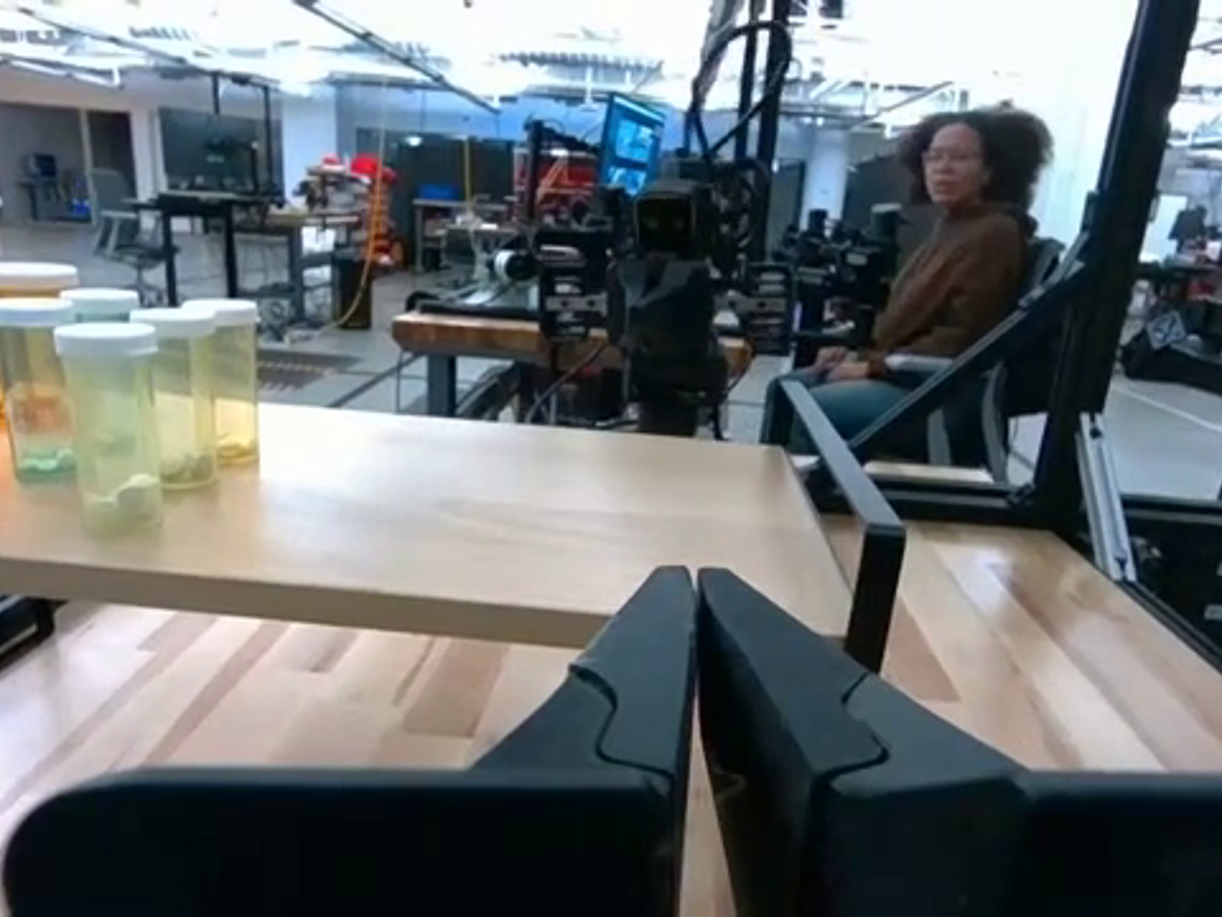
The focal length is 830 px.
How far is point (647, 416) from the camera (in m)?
0.756
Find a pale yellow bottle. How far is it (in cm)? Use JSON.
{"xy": [232, 309], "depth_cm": 31.3}
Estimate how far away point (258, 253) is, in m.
5.127
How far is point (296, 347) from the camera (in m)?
4.937
